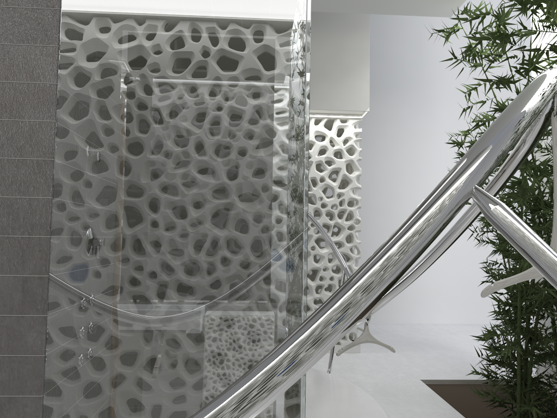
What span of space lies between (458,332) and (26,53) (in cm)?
769

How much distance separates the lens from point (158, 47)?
1710 mm

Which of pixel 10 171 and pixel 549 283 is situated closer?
pixel 10 171

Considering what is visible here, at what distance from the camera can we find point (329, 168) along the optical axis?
6.45 metres

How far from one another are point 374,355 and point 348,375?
3.45ft

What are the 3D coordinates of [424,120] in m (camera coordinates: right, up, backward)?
(2.69, 1.63, -8.91)

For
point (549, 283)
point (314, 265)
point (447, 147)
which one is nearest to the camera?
point (549, 283)

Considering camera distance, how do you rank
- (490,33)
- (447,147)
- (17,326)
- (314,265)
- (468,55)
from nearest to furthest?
(17,326), (490,33), (468,55), (314,265), (447,147)

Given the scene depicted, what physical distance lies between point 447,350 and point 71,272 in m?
6.00

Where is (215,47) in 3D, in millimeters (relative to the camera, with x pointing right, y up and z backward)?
(-226, 576, -1721)

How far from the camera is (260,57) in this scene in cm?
173

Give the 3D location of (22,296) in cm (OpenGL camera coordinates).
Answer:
(-87, -30, -163)

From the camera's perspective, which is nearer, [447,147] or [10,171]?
[10,171]

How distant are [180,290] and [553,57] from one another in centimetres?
376

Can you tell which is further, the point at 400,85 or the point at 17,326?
the point at 400,85

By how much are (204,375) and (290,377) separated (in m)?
1.02

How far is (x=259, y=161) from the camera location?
67.2 inches

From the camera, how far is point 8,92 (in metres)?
1.67

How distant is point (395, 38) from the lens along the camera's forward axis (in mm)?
8965

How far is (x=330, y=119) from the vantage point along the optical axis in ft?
21.6

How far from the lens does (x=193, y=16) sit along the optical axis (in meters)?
1.72

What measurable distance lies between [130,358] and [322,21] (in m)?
5.47

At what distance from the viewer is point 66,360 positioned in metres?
1.63
